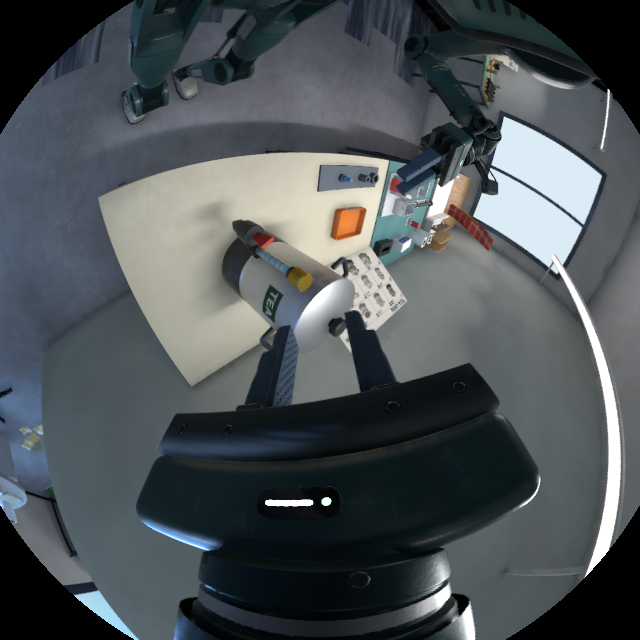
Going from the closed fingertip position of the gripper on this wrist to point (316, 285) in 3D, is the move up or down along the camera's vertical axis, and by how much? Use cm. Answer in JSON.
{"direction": "up", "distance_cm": 6.5}

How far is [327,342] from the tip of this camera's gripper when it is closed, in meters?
0.69

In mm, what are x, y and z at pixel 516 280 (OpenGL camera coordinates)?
(1911, 384, -1549)

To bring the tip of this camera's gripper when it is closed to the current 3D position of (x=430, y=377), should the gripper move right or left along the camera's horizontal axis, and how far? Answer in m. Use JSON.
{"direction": "right", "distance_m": 0.033}

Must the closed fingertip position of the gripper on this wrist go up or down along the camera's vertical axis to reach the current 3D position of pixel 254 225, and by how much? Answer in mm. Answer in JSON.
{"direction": "up", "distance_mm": 160}

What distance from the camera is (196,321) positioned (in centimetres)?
51.8

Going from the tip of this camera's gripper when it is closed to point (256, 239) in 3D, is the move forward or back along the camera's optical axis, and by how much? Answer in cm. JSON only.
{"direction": "forward", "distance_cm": 17.7}

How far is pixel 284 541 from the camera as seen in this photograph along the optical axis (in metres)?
0.03

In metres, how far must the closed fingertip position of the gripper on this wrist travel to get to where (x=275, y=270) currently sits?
0.28

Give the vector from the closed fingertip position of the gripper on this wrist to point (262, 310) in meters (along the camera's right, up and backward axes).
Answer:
(-0.113, 0.026, -0.273)

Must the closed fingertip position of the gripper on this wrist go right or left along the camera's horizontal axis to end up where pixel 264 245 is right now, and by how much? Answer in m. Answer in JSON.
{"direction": "left", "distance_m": 0.085}

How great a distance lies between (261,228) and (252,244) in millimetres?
31

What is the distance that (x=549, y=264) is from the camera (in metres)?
1.55

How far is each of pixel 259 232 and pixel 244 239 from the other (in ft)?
0.09

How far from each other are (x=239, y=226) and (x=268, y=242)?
0.07 meters

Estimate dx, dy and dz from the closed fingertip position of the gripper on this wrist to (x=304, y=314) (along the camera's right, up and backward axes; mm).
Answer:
(-26, 16, -209)

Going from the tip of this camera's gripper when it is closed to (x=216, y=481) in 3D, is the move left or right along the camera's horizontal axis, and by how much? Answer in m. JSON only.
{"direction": "left", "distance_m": 0.027}

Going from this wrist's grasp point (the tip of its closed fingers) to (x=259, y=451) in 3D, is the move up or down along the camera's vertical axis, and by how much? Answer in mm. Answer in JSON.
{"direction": "down", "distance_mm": 28}

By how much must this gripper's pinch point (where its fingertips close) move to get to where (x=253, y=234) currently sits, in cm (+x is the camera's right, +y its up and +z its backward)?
(-10.9, 14.8, -18.4)

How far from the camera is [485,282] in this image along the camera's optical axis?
1366 mm
